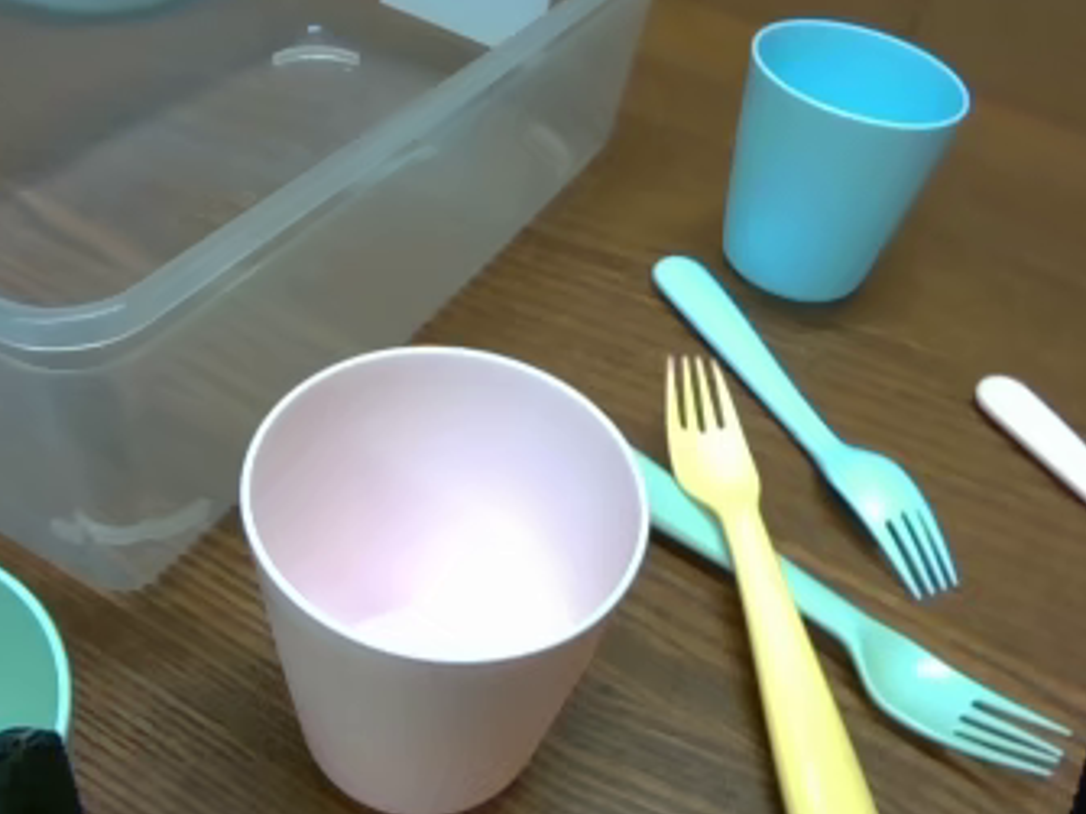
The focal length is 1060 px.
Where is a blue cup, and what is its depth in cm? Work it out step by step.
Pixel: (815, 228)
Endpoints: (821, 301), (868, 29)
Span in the image = sqrt((868 - 821)^2 + (301 - 29)^2) = 276 px
Real span: about 10.1 cm
Depth = focal length * real span / span in the image = 1060 * 10.1 / 276 = 38.8 cm
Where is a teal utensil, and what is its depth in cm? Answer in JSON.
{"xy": [873, 481], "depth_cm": 32.0}
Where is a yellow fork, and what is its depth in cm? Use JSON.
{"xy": [831, 812], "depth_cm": 24.0}
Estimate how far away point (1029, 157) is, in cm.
52.2
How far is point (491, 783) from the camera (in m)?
0.224
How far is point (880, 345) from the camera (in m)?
0.390
